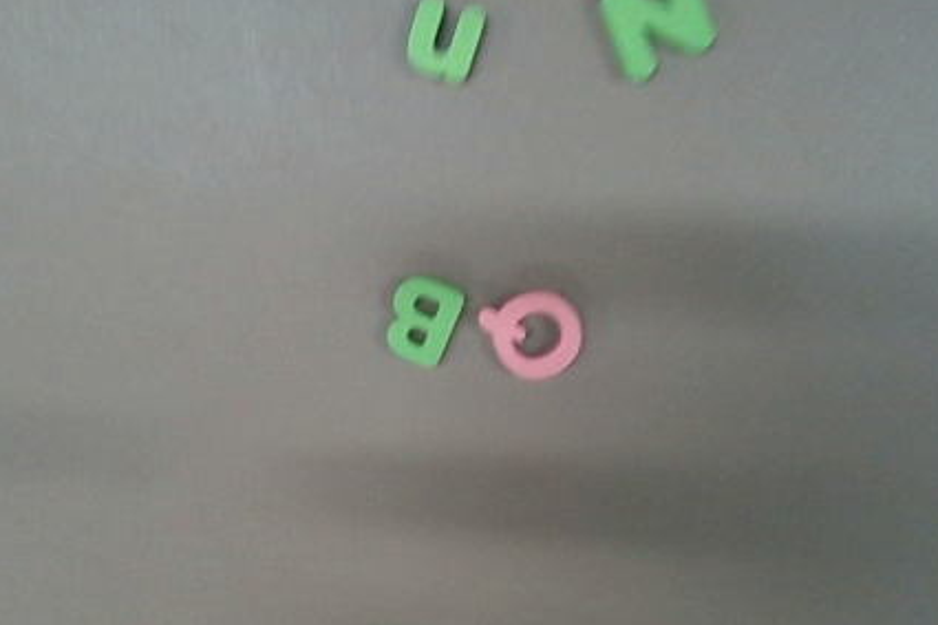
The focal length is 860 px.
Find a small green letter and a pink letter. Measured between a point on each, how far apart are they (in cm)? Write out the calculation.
Small green letter: at (427, 305), depth ≈ 32.5 cm
Pink letter: at (506, 327), depth ≈ 31.8 cm
Offset across the image ≈ 3.0 cm
Depth offset = 32.5 - 31.8 = 0.7 cm
Straight-line distance = √(offset across the image² + depth offset²) = √(3.0² + 0.7²) = 3.1 cm
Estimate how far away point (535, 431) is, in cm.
33.7
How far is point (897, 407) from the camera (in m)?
0.320
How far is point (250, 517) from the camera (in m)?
0.360
